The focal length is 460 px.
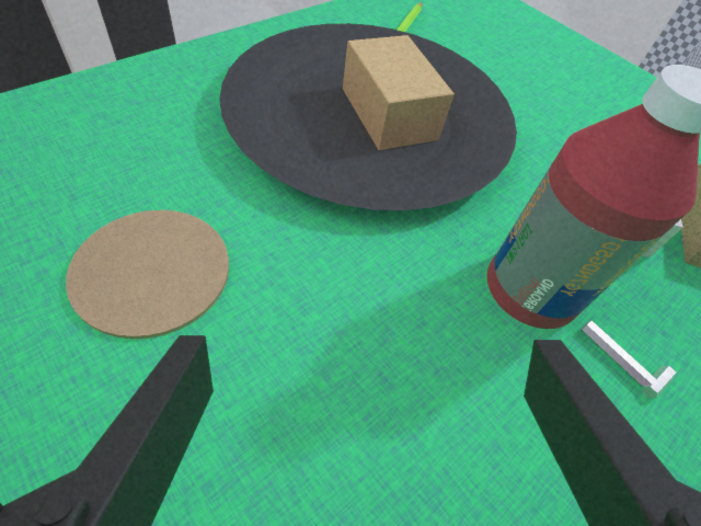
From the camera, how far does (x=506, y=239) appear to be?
0.966ft

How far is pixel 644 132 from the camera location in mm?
203

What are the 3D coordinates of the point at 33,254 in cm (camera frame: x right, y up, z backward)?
(-20.1, 0.5, -28.9)

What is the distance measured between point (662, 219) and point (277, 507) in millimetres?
229

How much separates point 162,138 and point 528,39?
422 millimetres

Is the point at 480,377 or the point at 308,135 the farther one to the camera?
the point at 308,135

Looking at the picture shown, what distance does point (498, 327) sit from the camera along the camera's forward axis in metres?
0.297

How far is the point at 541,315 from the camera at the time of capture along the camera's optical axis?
0.288m

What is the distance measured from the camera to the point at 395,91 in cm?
34.9

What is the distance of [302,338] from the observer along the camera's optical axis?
27.7 cm

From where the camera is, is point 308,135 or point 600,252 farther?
point 308,135

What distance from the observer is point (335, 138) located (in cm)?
38.1

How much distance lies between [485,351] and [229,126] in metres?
0.249

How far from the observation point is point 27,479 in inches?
8.58

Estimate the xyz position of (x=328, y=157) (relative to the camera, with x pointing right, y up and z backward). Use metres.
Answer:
(-0.018, 0.085, -0.367)

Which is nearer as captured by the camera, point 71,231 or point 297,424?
point 297,424

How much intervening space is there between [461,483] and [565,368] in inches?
6.32
